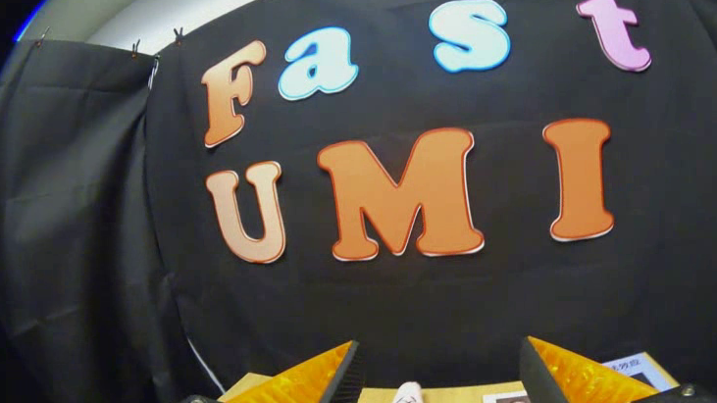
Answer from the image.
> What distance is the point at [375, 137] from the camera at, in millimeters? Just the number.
731
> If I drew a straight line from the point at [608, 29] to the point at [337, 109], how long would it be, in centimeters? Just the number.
75.0
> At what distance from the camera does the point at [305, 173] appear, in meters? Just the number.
0.799
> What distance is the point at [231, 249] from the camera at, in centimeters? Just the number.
90.5
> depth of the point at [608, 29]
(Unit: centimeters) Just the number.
52.4
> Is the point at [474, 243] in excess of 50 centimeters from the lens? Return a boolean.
True
